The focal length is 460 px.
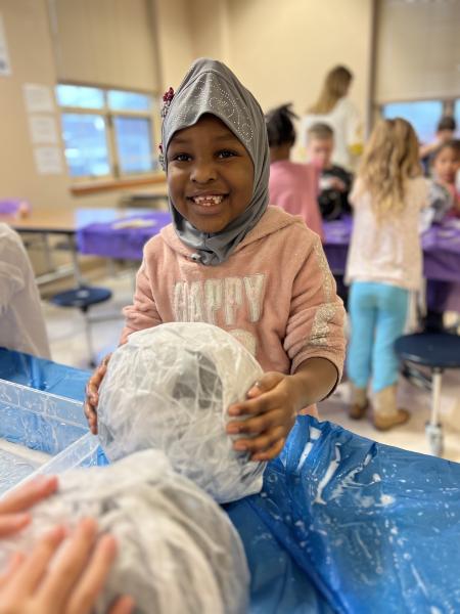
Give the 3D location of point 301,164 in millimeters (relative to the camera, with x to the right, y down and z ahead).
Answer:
(327, -657, 2115)

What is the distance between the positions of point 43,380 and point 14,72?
13.3 feet

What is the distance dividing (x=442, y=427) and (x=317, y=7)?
5379mm

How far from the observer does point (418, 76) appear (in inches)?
209

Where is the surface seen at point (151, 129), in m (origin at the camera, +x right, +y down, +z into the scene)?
(-1.02, -2.32, 6.00)

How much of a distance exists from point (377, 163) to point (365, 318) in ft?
2.29

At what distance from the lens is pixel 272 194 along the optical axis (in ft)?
6.73

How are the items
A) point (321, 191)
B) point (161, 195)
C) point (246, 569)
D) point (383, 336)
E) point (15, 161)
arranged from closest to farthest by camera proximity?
point (246, 569) < point (383, 336) < point (321, 191) < point (15, 161) < point (161, 195)

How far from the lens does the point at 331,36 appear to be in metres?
5.50

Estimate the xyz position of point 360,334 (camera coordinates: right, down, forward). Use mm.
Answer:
(625, 130, 2201)

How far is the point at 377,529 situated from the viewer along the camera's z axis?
0.61 meters

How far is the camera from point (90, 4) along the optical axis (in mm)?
4805

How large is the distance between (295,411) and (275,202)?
5.09 feet

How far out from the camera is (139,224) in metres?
2.98

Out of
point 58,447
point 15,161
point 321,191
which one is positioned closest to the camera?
point 58,447

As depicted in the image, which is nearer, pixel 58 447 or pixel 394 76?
pixel 58 447

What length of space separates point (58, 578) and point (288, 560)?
0.32 m

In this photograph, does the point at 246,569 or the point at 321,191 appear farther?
the point at 321,191

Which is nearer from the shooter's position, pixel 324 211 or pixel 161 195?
pixel 324 211

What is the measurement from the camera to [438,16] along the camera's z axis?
505cm

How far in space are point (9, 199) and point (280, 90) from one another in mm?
3703

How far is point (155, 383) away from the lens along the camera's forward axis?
0.57 metres

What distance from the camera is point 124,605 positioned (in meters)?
0.35
